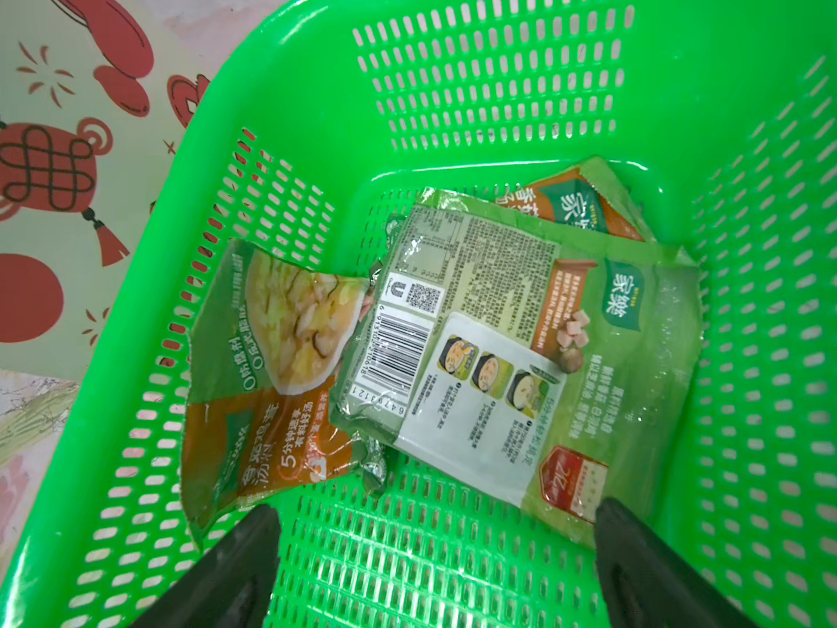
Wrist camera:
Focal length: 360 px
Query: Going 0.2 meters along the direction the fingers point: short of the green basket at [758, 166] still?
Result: no
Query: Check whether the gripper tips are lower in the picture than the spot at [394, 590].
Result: No.
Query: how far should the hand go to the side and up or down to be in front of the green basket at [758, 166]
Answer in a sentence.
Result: You'd go 0.117 meters to the right and 0.074 meters up.
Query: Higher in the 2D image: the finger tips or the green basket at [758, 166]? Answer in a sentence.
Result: The green basket at [758, 166] is higher in the 2D image.
